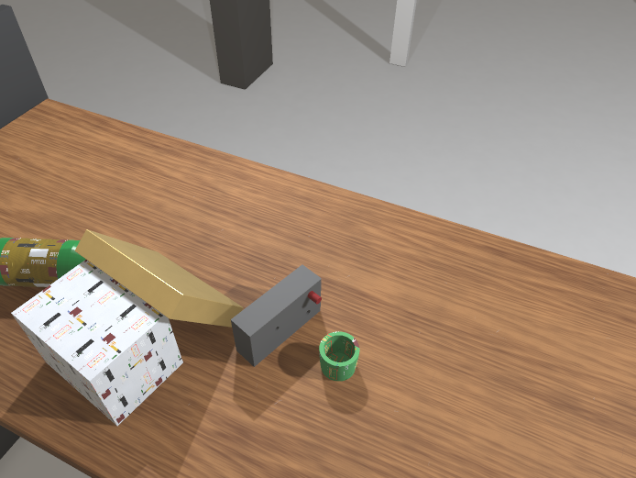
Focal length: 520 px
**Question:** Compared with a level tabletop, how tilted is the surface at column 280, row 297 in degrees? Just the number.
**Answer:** 0

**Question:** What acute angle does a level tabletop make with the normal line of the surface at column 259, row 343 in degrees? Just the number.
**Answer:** 0

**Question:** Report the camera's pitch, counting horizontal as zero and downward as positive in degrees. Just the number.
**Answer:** 46

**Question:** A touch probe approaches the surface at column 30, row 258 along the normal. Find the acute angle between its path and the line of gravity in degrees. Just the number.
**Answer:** 30

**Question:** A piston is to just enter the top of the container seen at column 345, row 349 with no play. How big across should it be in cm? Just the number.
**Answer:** 3

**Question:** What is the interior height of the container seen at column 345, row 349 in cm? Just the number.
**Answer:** 3

